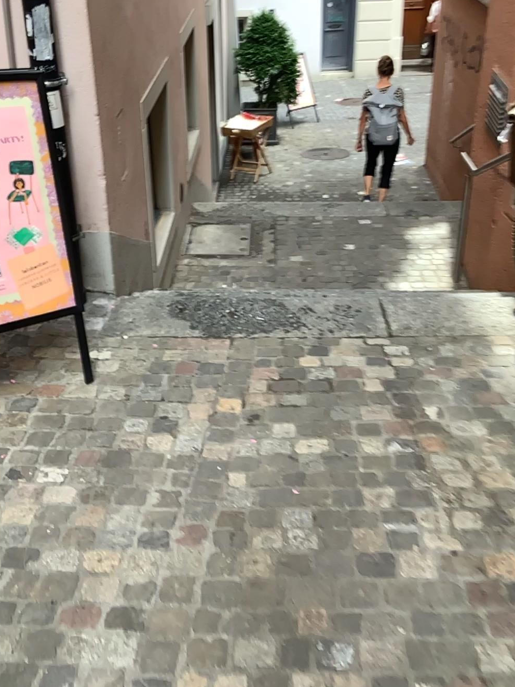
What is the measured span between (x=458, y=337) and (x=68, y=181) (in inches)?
68.0

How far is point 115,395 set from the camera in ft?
10.1

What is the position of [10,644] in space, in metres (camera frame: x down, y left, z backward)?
(0.69, 0.57, -1.98)

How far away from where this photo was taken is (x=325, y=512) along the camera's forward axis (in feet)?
8.01

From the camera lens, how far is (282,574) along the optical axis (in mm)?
2201

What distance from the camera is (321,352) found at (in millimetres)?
3424

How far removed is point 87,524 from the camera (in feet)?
7.83

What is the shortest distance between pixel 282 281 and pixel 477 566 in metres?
2.53

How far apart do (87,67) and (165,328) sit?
3.75ft

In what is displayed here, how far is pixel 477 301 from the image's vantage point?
12.7ft

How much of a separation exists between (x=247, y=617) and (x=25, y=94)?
1.91m

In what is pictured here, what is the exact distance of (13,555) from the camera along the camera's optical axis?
7.40 ft

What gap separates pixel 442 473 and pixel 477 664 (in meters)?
0.75

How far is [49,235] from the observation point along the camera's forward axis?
9.89 feet

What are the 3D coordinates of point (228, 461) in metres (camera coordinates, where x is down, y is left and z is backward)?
(0.37, 0.09, -2.69)

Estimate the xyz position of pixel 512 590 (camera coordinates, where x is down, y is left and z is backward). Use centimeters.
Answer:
(61, -64, -213)

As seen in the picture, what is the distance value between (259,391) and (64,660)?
4.48ft

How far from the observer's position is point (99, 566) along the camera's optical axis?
2.23m
